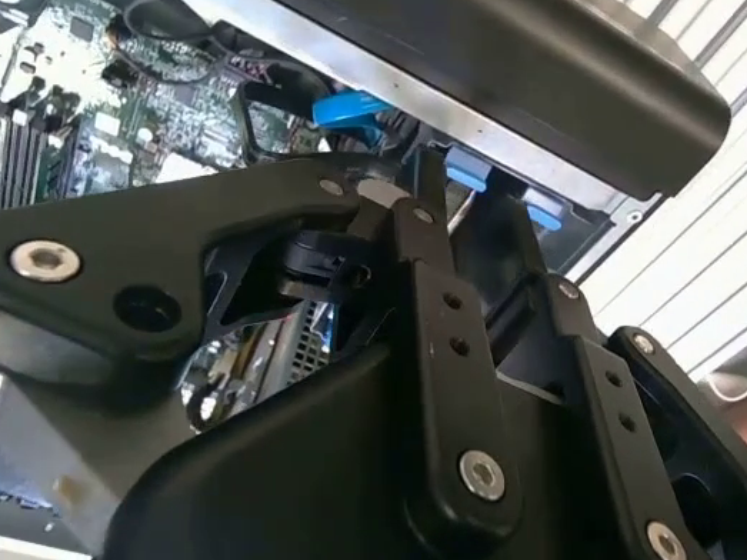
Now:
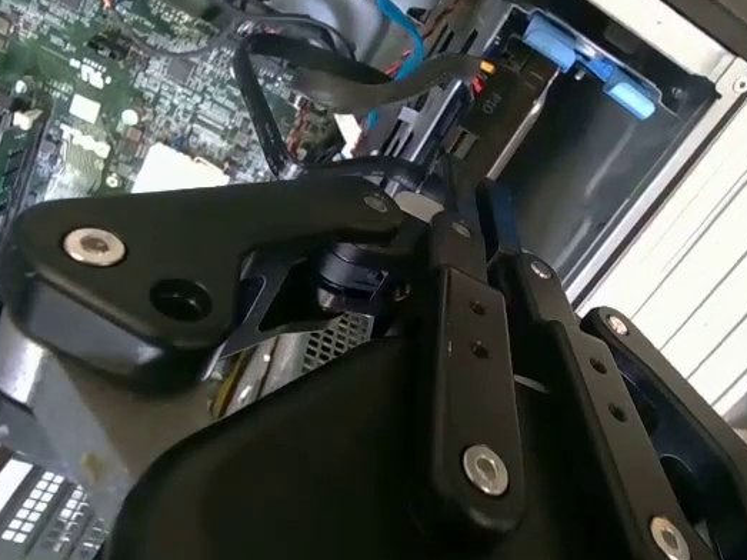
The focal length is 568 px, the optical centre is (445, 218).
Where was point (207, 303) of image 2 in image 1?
on the gripper
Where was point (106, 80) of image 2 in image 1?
[122, 101]
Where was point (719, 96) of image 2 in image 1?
[614, 224]
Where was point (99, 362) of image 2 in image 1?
on the gripper
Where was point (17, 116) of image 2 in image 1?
[51, 138]
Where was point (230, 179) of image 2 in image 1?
hidden
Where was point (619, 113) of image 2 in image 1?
hidden
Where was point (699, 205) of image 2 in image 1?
[680, 207]
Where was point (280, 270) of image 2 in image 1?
on the gripper
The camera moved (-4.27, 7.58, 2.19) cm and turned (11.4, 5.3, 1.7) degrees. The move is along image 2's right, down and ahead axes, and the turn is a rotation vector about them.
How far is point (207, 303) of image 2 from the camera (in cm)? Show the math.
Same point in image 1: it moves with the camera, so can't triangulate
Estimated depth ~ 7.3 cm
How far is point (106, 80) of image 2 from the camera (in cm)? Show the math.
Same point in image 1: (122, 101)
Lens distortion: small
Corrected for the turn = (122, 101) rotated by (-11.4, -5.3, -1.7) degrees = (54, 223)
Parallax in y = 223 - 80 = 143 px
Pixels from centre = 223 - 218 = 5 px
Depth = (focal length * move down - pixels from centre * move ahead) / parallax = (568 * 7.58 - 5 * 2.19) / 143 = (4305.44 - 10.95) / 143 = 4294.49 / 143 = 30.0 cm
